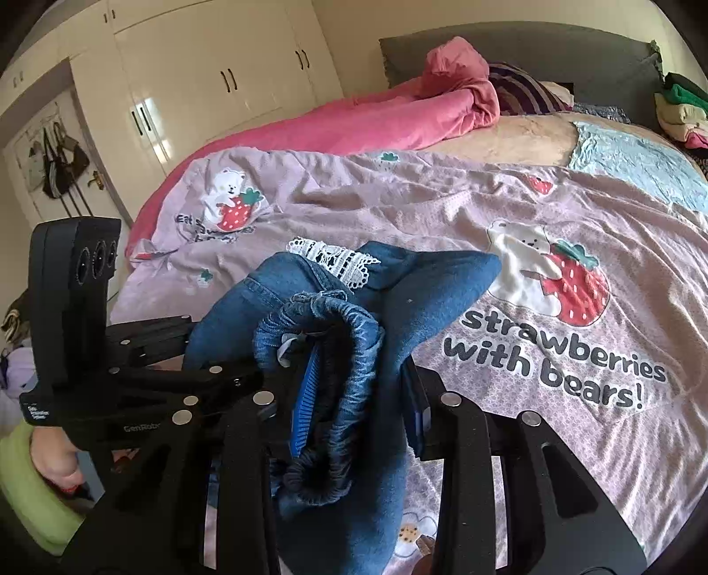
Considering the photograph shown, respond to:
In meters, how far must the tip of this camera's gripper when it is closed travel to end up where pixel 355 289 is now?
0.059

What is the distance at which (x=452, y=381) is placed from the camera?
178 millimetres

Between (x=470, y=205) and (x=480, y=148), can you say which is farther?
(x=480, y=148)

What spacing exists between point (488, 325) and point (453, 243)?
0.117 m

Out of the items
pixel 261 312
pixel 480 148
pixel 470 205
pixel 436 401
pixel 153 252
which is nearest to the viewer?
pixel 436 401

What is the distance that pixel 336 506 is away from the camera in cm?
9.1

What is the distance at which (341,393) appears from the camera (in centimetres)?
10.8

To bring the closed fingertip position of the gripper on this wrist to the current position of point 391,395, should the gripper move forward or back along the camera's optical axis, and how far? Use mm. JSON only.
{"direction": "back", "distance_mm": 29}

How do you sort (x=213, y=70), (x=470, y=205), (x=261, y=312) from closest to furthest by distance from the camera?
1. (x=261, y=312)
2. (x=470, y=205)
3. (x=213, y=70)

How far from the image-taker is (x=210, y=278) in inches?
15.93

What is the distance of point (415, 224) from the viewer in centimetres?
33.6

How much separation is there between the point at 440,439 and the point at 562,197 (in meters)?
0.434

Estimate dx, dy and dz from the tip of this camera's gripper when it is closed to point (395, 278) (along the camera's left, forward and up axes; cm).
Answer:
(-2.6, 4.6, 3.9)

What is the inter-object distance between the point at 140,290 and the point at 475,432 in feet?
1.959

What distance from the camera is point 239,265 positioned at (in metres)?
0.391

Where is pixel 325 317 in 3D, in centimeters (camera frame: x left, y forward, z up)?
(1.1, 11.1, -1.5)

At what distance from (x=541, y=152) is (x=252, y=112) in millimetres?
2266

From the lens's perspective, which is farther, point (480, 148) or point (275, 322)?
point (480, 148)

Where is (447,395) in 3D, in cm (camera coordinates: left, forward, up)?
(-3.0, 7.7, -3.6)

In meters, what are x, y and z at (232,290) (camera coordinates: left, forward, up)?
(0.083, 0.175, -0.005)

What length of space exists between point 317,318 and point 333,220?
30.2cm

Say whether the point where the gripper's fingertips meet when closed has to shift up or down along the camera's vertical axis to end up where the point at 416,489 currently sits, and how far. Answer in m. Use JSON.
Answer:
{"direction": "down", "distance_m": 0.087}

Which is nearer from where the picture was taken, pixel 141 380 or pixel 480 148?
pixel 141 380

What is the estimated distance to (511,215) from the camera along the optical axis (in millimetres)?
293

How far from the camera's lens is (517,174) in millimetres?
376

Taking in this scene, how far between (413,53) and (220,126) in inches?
64.69

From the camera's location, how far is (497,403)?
0.153 m
